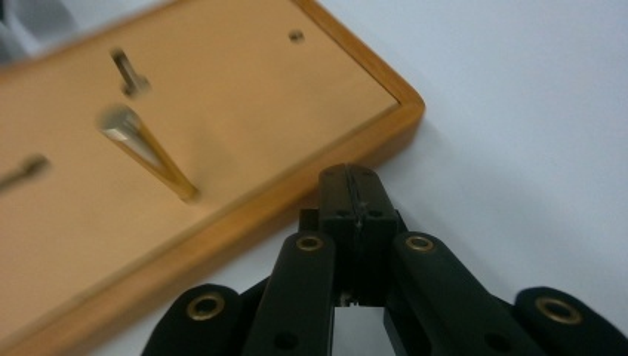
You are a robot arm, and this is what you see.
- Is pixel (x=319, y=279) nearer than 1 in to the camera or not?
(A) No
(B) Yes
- (A)
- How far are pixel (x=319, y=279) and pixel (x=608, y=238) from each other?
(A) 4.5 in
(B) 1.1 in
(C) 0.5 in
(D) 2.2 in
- (A)
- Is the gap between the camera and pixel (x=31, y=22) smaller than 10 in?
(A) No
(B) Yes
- (B)
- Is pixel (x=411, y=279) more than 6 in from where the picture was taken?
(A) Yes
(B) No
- (B)
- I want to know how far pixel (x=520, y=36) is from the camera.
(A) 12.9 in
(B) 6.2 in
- (B)
